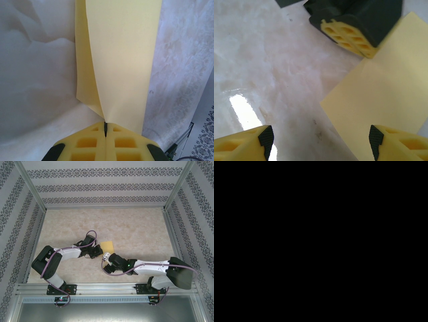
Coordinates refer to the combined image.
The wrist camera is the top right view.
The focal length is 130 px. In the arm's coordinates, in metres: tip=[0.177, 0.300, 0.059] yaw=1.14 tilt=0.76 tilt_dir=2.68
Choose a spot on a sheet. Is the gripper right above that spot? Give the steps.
Sheet: at (381, 100)
Going straight down, the gripper lands at: (320, 129)
Offset right in the picture ≈ 0.072 m
Offset up in the picture ≈ 0.031 m
Picture right, in the arm's axes = (cos(yaw), sin(yaw)) = (cos(1.14), sin(1.14)) = (0.418, 0.909)
Picture up, in the arm's axes = (-sin(yaw), cos(yaw)) = (-0.909, 0.418)
Move = offset right * picture right + offset up * picture up = 0.072 * (0.418, 0.909) + 0.031 * (-0.909, 0.418) = (0.002, 0.078) m
New position = tip + move = (0.177, 0.300) + (0.002, 0.078) = (0.179, 0.378) m
Distance to move = sqrt(0.002^2 + 0.078^2) = 0.078 m
Lined up (within 0.02 m)? 0.078 >= 0.02, so no
